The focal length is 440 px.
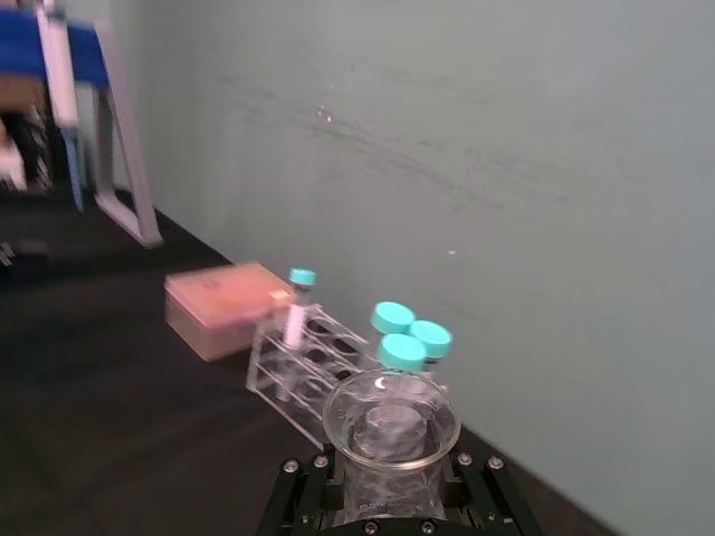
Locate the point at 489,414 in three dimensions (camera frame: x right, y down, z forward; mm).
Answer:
(227, 249, 748)

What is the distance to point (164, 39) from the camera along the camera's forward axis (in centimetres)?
115.0

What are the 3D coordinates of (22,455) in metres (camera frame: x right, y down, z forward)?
(-0.241, 0.135, 0.315)

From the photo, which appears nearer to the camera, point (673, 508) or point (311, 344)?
point (311, 344)

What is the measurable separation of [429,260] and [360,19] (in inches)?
17.16

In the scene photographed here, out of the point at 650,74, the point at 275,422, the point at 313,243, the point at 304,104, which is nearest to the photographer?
the point at 275,422

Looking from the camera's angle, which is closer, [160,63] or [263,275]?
[263,275]

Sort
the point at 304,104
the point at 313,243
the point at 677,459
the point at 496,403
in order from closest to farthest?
the point at 677,459, the point at 496,403, the point at 304,104, the point at 313,243

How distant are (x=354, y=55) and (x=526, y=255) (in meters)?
0.460

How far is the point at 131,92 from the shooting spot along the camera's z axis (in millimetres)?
1318

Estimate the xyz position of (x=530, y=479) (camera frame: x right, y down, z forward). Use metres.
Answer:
(0.157, 0.191, 0.394)

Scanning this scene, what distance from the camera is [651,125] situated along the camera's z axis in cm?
52.9

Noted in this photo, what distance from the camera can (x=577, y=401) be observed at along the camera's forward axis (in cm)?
65.1

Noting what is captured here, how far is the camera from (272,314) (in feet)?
1.571

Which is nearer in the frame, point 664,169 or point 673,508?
point 664,169

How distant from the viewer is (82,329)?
0.444m

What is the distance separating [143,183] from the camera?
0.610 m

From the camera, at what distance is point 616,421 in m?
0.622

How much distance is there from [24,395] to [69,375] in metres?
0.036

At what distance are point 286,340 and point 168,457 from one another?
13.1cm

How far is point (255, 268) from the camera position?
53.2 centimetres

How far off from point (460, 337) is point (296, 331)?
43.2cm

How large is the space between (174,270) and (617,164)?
0.595 m
